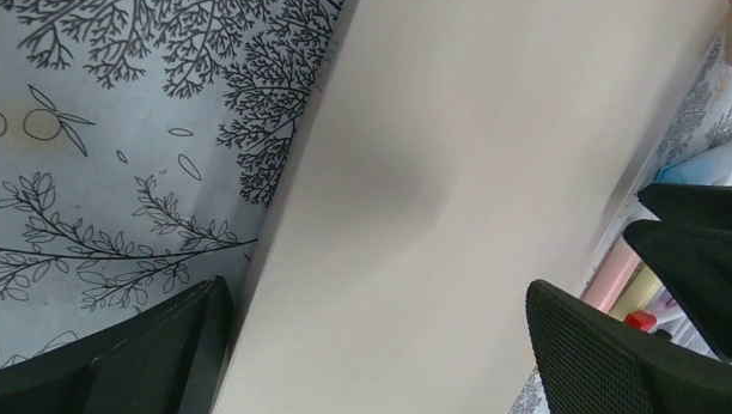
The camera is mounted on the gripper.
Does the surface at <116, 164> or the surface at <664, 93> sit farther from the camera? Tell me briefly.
The surface at <664, 93> is the more distant one.
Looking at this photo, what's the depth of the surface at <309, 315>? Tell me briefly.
The surface at <309, 315> sits about 0.17 m away.
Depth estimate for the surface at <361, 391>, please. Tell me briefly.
The depth is 0.21 m.
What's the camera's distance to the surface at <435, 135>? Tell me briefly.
0.17 m, roughly.
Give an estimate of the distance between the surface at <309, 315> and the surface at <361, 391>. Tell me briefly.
Best guess: 0.06 m.
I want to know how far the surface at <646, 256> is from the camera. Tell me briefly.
The camera is 0.26 m from the surface at <646, 256>.
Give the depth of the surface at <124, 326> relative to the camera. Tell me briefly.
Estimated at 0.10 m.
